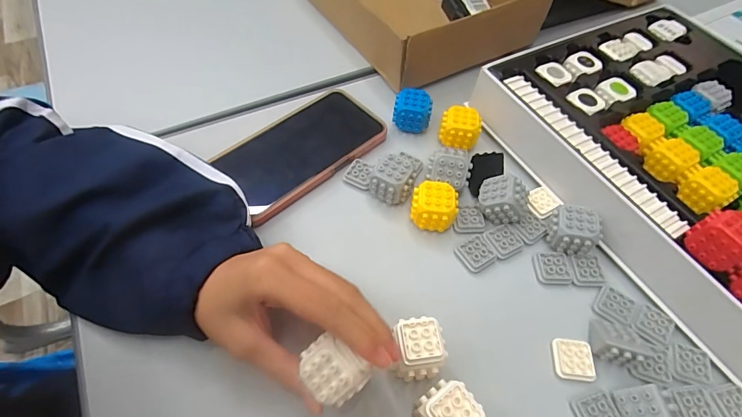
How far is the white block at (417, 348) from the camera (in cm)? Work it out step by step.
Opposite edges: (420, 316), (420, 380)
Real size ≈ 4.2 cm
Size in pixels = 380 − 316 = 64 px
Focal length ≈ 400 px
Distance = focal length × real size / size in pixels = 400 × 4.2 / 64 = 26.2 cm
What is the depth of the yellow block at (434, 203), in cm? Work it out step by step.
Opposite edges: (434, 180), (434, 232)
Real size ≈ 4.4 cm
Size in pixels = 232 − 180 = 52 px
Distance = focal length × real size / size in pixels = 400 × 4.4 / 52 = 33.8 cm
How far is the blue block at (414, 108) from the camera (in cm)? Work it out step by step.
Opposite edges: (412, 88), (412, 133)
Real size ≈ 4.6 cm
Size in pixels = 133 − 88 = 45 px
Distance = focal length × real size / size in pixels = 400 × 4.6 / 45 = 40.9 cm
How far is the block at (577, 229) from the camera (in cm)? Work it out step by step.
Opposite edges: (547, 229), (602, 229)
Real size ≈ 4.5 cm
Size in pixels = 602 − 547 = 55 px
Distance = focal length × real size / size in pixels = 400 × 4.5 / 55 = 32.7 cm
